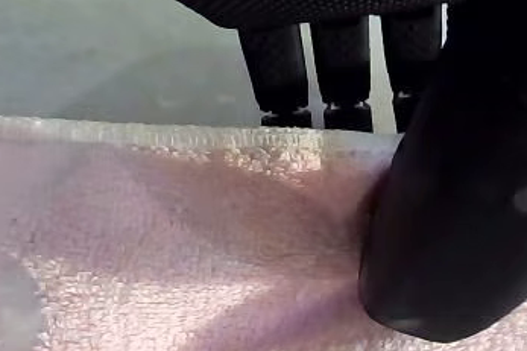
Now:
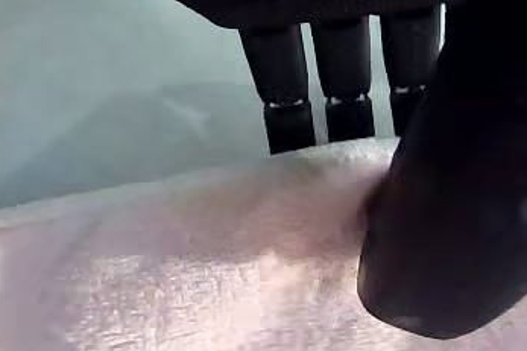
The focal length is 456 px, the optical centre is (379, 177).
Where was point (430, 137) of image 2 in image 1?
on the gripper
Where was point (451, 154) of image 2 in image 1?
on the gripper
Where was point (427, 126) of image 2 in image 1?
on the gripper
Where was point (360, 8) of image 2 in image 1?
on the gripper
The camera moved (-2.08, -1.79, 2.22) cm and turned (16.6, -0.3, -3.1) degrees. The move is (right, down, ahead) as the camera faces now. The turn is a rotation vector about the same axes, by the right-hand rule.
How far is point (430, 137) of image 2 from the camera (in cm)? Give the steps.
Match in image 1: it moves with the camera, so can't triangulate
Depth by eye ≈ 6.7 cm
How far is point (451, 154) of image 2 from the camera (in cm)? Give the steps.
Match in image 1: it moves with the camera, so can't triangulate
Depth by eye ≈ 6.4 cm
